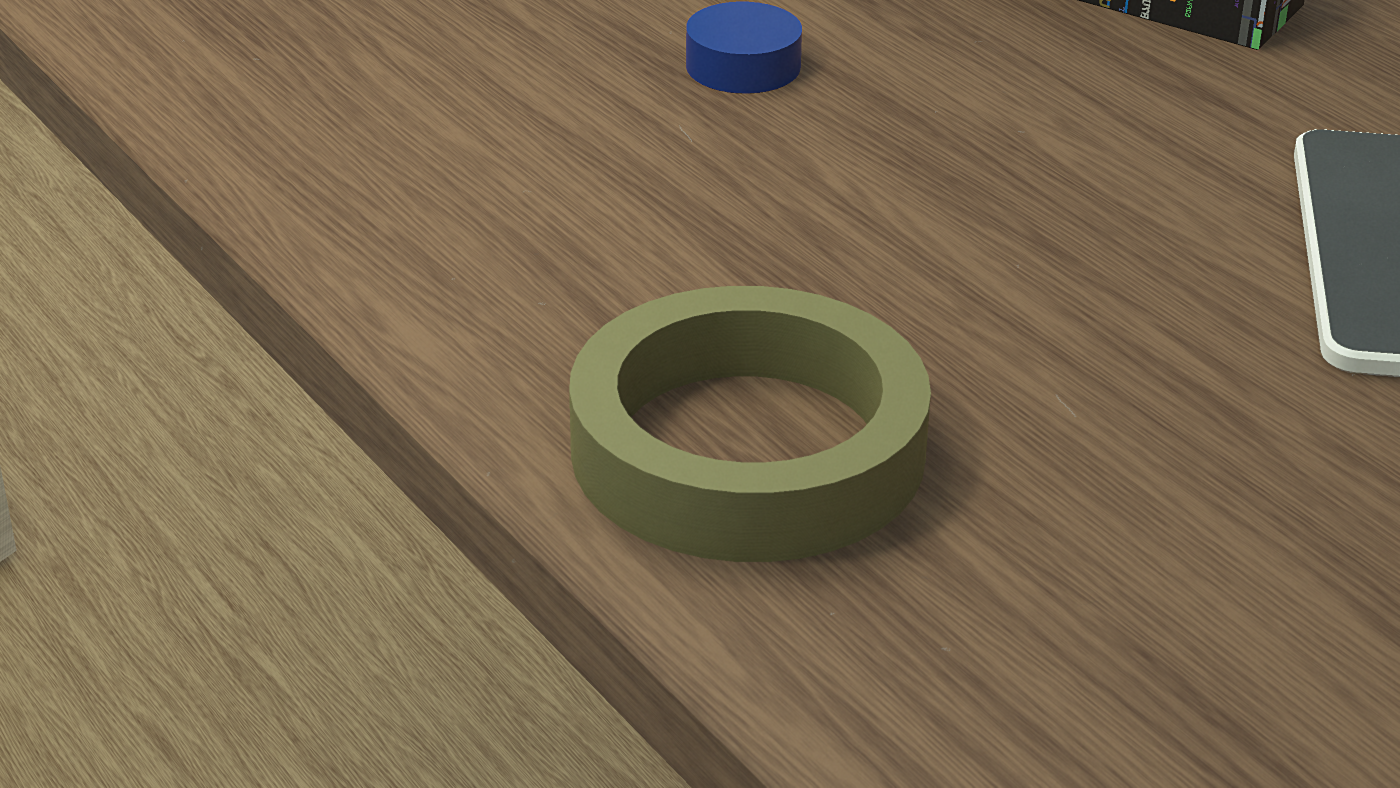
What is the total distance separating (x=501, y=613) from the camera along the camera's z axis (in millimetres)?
2087

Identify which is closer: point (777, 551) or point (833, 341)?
point (777, 551)

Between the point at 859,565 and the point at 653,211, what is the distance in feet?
0.644

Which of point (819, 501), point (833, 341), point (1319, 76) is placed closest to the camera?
point (819, 501)

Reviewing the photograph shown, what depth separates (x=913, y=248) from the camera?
0.809 metres

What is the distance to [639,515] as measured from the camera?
67.8cm

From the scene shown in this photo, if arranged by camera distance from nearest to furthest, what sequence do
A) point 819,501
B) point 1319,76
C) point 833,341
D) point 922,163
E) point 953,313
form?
point 819,501 → point 833,341 → point 953,313 → point 922,163 → point 1319,76

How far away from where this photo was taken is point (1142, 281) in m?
0.794

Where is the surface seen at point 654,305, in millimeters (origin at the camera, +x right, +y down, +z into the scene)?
(-14, -26, 735)

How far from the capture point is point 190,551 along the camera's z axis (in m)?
2.151

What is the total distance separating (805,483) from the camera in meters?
0.664

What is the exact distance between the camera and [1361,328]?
75.8 cm

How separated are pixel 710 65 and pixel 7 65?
0.899ft

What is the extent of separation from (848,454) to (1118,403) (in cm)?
10.6

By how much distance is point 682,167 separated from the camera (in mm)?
851

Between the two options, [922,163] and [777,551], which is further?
[922,163]

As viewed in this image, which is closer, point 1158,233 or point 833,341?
point 833,341

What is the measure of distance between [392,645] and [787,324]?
53.82 inches

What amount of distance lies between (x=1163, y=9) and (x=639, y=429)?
0.358 metres

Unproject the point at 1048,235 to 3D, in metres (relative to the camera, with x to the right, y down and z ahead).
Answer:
(0.116, -0.053, 0.817)

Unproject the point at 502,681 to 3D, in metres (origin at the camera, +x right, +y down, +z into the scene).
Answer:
(-0.162, 0.236, 2.017)

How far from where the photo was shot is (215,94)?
0.890 metres

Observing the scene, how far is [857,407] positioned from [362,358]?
0.153 metres
